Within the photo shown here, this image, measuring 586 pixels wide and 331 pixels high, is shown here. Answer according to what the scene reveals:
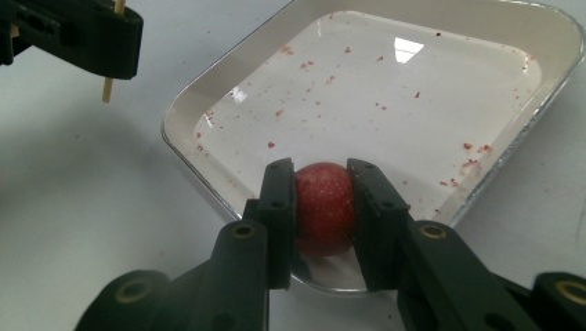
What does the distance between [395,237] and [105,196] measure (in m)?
0.165

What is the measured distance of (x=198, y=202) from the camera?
5.74 inches

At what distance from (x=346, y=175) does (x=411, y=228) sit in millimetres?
28

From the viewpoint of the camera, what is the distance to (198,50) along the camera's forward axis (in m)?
0.233

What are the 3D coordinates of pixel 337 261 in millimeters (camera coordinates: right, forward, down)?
(15, 100, 32)

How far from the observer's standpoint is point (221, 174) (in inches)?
5.86

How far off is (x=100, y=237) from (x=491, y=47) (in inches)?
8.46

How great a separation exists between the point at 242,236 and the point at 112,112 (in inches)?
8.15

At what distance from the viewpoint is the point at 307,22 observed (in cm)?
20.0

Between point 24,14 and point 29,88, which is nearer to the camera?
point 24,14

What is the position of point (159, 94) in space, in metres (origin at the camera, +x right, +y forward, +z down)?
(-0.095, 0.214, -0.051)

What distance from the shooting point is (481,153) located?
0.113m

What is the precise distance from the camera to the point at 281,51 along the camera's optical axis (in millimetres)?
192

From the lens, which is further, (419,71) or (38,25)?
(419,71)

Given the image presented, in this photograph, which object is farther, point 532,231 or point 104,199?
point 104,199

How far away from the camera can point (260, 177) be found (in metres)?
0.140

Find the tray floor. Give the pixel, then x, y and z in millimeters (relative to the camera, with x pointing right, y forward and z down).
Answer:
(386, 76), at (47, 151, -45)

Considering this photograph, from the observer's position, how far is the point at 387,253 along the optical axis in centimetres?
7.2
